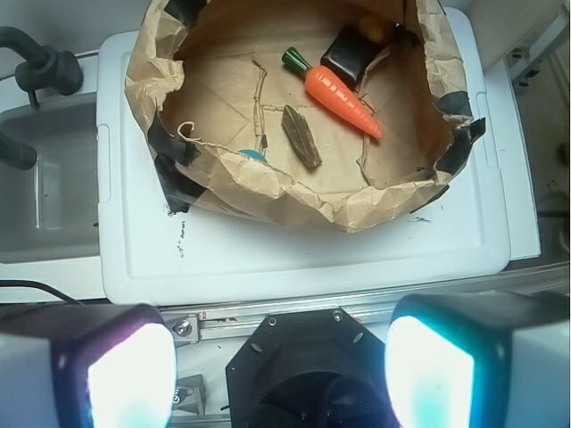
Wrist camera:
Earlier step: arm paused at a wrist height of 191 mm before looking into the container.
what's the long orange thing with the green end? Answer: a toy carrot
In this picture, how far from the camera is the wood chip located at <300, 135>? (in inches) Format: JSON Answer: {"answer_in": 11.4}
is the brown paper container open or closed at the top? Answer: open
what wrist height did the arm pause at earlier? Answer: 191 mm
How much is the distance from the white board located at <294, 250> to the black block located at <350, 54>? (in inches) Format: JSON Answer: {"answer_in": 7.9}
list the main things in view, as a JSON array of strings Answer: ["toy carrot", "black block", "brown ridged pod-like object", "small blue object", "brown paper container", "white lid or board", "grey sink", "dark faucet", "gripper"]
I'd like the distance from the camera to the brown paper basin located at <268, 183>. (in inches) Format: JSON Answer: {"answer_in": 7.5}
